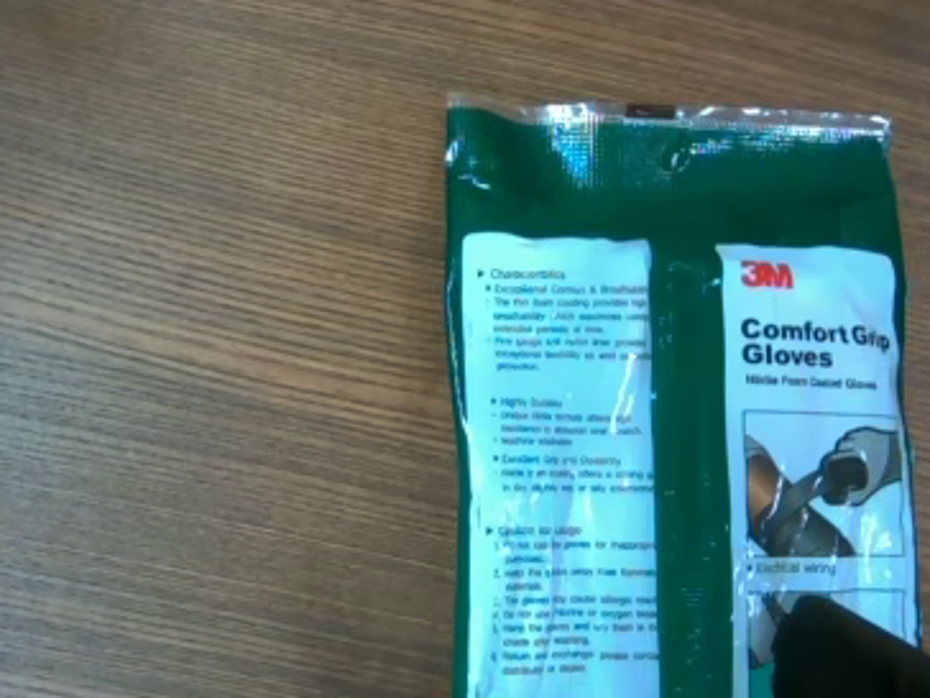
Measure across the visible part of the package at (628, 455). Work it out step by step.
Real size ≈ 12.7 cm
Endpoints: (462, 458), (909, 452)
Apparent size = √((909 - 462)² + (458 - 452)²) = 447 px
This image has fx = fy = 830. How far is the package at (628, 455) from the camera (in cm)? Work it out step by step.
Distance = focal length · real size / apparent size = 830 · 12.7 / 447 = 23.6 cm
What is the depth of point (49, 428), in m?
0.229
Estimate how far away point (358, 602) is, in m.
0.228
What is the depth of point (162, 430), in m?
0.230
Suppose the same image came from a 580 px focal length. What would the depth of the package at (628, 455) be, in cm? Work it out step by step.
Distance = focal length · real size / apparent size = 580 · 12.7 / 447 = 16.5 cm
